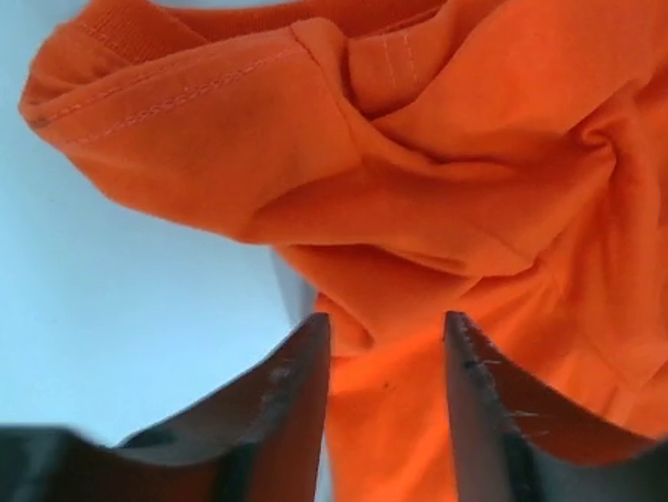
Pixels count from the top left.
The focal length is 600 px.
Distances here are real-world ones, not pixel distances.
Euclidean distance the point at 311,132 to the point at 428,80 ... 39 millimeters
Euclidean distance the point at 275,16 to the point at 613,150 ... 118 millimeters
Euclidean distance the point at 474,303 to the point at 252,110 ... 95 millimeters
camera-to-point at 474,303 distance ... 198 millimeters
the point at 252,110 distance from lens ... 167 millimeters
measured depth of the point at 613,150 ... 192 millimeters
